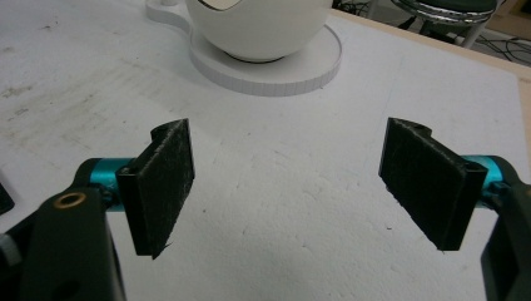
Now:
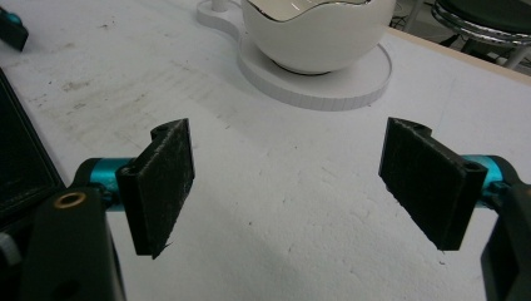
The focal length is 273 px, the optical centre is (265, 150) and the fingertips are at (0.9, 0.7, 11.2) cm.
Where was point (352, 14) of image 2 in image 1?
out of view
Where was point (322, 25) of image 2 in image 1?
[265, 10]
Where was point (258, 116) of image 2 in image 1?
[211, 106]
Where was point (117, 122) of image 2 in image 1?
[63, 124]
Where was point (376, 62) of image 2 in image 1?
[325, 43]
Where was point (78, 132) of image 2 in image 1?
[21, 138]
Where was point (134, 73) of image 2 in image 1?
[81, 74]
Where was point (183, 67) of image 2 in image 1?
[133, 64]
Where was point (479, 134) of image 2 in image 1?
[424, 107]
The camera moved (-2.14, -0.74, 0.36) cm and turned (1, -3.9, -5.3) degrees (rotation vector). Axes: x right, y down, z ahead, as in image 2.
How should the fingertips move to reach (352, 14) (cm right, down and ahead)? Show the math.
Same point in image 1: out of view, so can't triangulate
Depth ≈ 19.5 cm
Right of the camera = (x - centre x) * depth / focal length = (352 - 265) * 19.5 / 273 = 6.2 cm
Down from the camera = (y - centre y) * depth / focal length = (14 - 150) * 19.5 / 273 = -9.7 cm
Offset = (right, down, depth) - fingertips = (6.2, -9.7, 19.5) - (0.9, 0.7, 11.2) = (5.3, -10.4, 8.3) cm
Between the fingers? no
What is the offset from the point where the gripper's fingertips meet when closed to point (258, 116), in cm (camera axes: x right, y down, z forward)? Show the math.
Same point in image 1: (211, 106)
Lens distortion: small
Corrected for the turn = (211, 106) rotated by (-1, 3.9, 5.3) degrees = (234, 107)
Disparity in x = 234 - 258 = -24 px
Pixels from centre = 234 - 265 = -31 px
Depth = (focal length * move right - pixels from centre * move ahead) / disparity = (273 * (-2.14) - (-31) * 0.36) / (-24) = (-584.22 - (-11.16)) / (-24) = -573.06 / (-24) = 23.9 cm
Right of the camera = (x - centre x) * depth / focal length = (258 - 265) * 23.9 / 273 = -0.6 cm
Down from the camera = (y - centre y) * depth / focal length = (116 - 150) * 23.9 / 273 = -3.0 cm
Offset = (right, down, depth) - fingertips = (-0.6, -3.0, 23.9) - (0.9, 0.7, 11.2) = (-1.5, -3.7, 12.7) cm
Between the fingers? no
